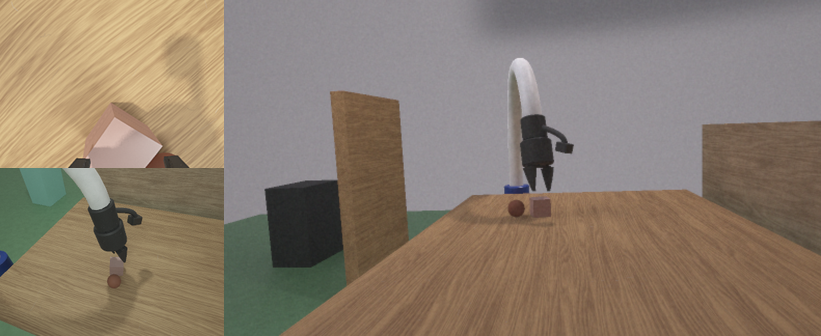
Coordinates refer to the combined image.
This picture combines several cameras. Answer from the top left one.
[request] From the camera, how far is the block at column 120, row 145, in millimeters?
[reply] 118 millimeters.
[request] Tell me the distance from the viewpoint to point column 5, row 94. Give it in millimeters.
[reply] 151 millimeters.
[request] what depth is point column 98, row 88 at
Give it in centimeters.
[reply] 15.7 centimeters.
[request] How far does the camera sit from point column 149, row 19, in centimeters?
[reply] 15.2 centimeters.
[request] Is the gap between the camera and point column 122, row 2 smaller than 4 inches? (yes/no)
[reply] No.
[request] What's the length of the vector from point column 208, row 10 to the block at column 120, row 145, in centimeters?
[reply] 16.0 centimeters.
